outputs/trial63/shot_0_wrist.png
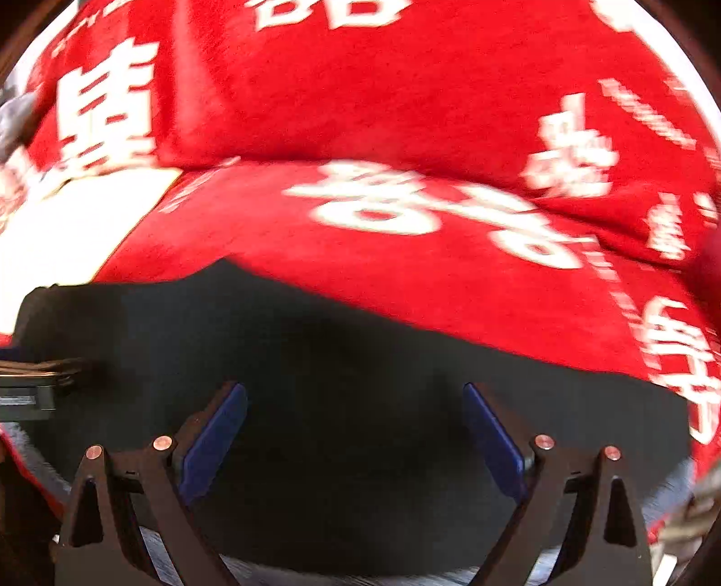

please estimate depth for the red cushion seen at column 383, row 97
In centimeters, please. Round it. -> 29 centimetres
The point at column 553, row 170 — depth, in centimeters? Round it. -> 32 centimetres
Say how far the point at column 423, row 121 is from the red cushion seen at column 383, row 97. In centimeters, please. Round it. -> 6 centimetres
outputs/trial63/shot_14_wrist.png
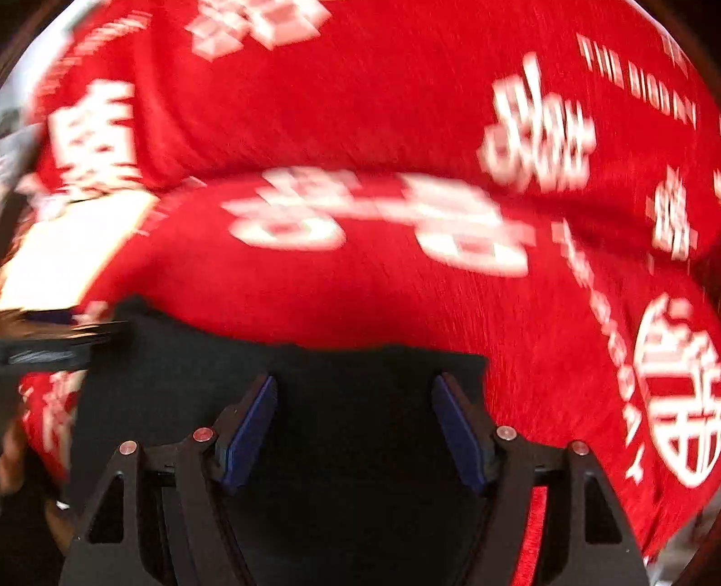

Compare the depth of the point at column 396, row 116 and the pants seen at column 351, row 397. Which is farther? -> The point at column 396, row 116
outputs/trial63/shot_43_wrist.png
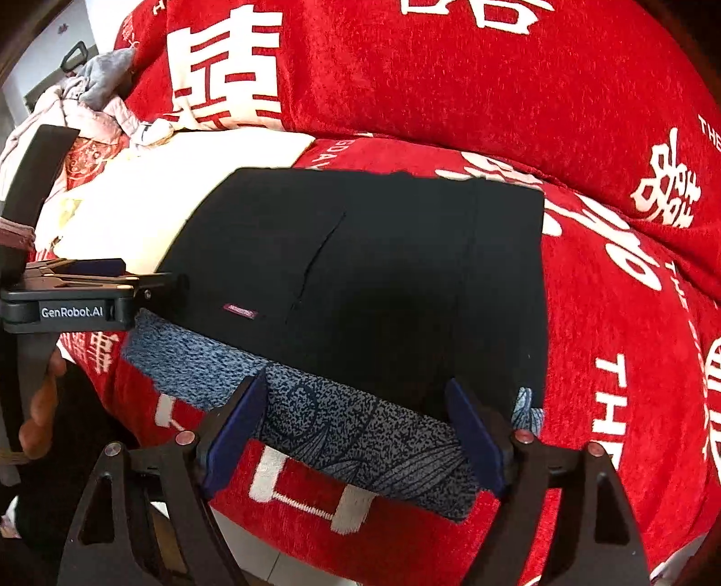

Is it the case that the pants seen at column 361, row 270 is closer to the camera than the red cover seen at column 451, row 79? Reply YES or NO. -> YES
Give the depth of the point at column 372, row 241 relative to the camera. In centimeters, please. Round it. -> 16 centimetres
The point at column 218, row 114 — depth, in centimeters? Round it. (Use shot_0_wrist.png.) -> 30 centimetres
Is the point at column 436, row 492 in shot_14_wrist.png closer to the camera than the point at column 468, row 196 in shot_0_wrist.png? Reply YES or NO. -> YES
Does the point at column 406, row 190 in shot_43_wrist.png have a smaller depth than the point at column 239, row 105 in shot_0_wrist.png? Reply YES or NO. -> YES
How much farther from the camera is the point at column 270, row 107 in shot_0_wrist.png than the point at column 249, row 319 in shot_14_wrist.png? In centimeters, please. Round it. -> 11 centimetres
